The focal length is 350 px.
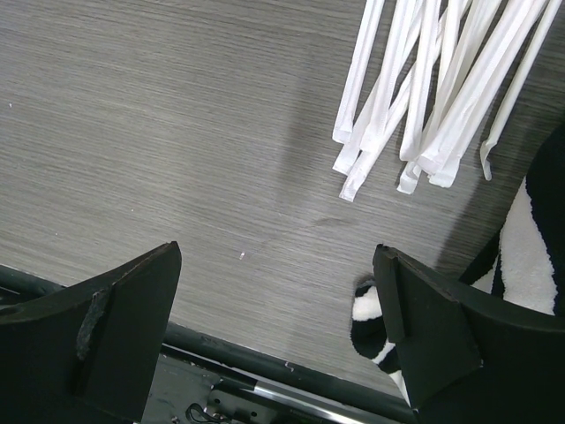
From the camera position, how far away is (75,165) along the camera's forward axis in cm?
31.8

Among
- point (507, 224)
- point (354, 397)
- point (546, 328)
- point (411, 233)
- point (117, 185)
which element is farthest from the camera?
point (354, 397)

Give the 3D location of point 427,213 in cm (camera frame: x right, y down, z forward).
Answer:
(11.4, 0.1, 27.2)

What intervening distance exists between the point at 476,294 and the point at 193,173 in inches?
9.84

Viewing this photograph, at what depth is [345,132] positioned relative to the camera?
0.263m

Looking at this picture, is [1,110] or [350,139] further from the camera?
[1,110]

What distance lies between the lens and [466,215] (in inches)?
10.53

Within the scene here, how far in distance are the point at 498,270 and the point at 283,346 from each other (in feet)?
0.658

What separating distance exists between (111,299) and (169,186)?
0.227m

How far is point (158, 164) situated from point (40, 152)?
0.396 feet

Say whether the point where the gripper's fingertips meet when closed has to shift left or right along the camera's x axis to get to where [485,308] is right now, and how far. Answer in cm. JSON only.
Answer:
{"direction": "right", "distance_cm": 5.0}

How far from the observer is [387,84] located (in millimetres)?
246

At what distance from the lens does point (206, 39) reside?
0.266 metres

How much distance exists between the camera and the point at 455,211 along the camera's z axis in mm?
268

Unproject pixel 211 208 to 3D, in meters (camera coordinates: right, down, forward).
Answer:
(-0.064, -0.002, 0.305)

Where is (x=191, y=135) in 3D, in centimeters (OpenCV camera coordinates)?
(-7.8, -6.4, 28.9)

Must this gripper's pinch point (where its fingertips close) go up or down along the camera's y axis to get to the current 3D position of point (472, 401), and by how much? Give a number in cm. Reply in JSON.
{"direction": "down", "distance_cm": 2.5}

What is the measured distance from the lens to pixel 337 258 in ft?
0.974

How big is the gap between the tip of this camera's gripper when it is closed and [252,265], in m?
0.169

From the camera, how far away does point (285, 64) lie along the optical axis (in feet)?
0.855

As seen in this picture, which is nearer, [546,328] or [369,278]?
[546,328]

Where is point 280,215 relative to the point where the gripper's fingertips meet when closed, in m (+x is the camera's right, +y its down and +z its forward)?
(0.000, -0.014, 0.146)

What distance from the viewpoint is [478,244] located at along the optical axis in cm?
27.2

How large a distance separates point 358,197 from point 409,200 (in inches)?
1.54

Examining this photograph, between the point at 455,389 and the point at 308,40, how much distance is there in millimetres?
241

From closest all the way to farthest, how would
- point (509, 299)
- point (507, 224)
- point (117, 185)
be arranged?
point (509, 299) → point (507, 224) → point (117, 185)

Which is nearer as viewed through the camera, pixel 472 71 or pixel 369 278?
pixel 472 71
